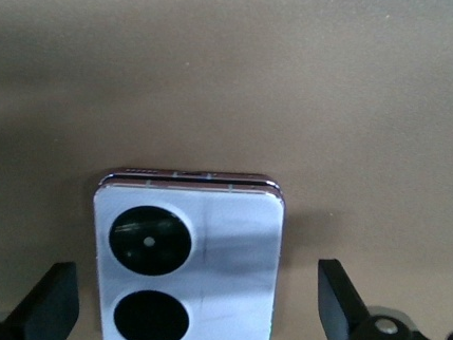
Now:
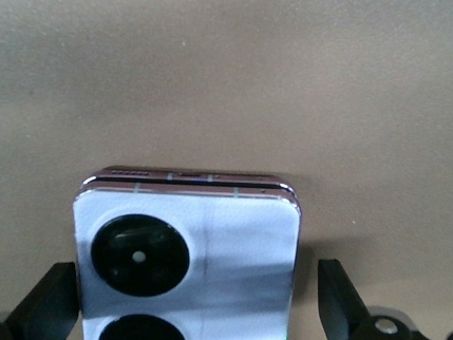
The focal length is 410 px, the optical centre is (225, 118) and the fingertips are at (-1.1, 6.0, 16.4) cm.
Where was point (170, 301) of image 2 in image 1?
[175, 279]
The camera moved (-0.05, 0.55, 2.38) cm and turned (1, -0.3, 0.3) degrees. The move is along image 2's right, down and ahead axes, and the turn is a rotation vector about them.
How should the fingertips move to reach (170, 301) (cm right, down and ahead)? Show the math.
Match in image 1: (175, 279)
Lens distortion: small
With the camera's turn undone = (175, 279) rotated by (-1, 0.3, -0.3) degrees = (178, 287)
Shift in y = 287 - 301 = -14 px
Pixels from centre = 287 - 118 = 169 px
Depth = (focal length * move down - pixels from centre * move ahead) / shift = (410 * 0.55 - 169 * 2.38) / (-14) = (225.5 - 402.22) / (-14) = -176.72 / (-14) = 12.6 cm
Right of the camera = (x - centre x) * depth / focal length = (170 - 225) * 12.6 / 410 = -1.7 cm
Down from the camera = (y - centre y) * depth / focal length = (301 - 118) * 12.6 / 410 = 5.6 cm
From the fingertips = (right, down, depth) - fingertips = (-1.7, 5.6, 12.6) - (-1.1, 6.0, 16.4) = (-0.6, -0.4, -3.8) cm
Would closing now pinch that exact spot? maybe
